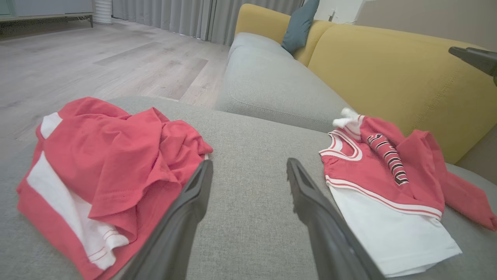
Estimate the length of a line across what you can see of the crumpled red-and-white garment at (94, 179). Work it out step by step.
Physical size ≈ 16.0 cm
Edge pixels: (49, 240), (146, 110)
Apparent size = sqrt((146 - 49)^2 + (240 - 110)^2) = 162 px
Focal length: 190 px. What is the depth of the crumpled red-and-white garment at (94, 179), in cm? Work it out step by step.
Distance from the camera = focal length * physical size / apparent size = 190 * 16.0 / 162 = 18.8 cm
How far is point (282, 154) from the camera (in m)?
0.313
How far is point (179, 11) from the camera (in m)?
2.994
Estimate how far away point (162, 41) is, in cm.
242.2
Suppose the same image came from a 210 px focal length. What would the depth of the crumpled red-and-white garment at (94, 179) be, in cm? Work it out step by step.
Distance from the camera = focal length * physical size / apparent size = 210 * 16.0 / 162 = 20.7 cm
